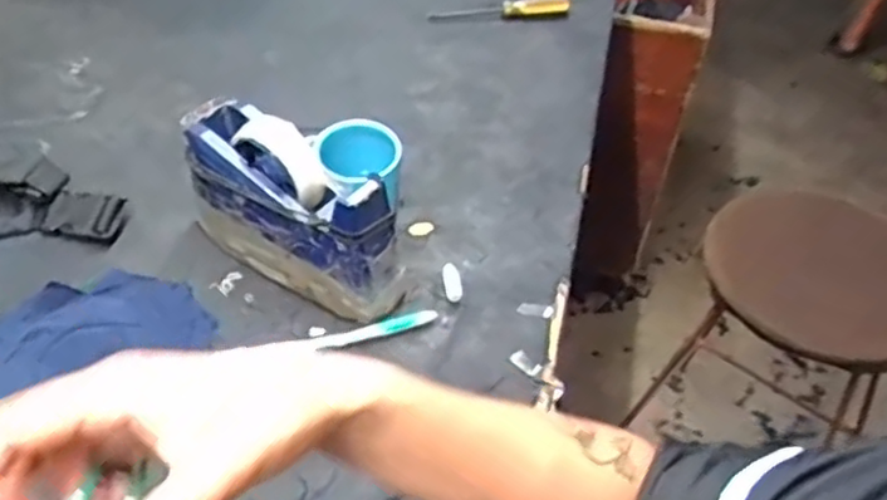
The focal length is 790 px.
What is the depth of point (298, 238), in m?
0.621
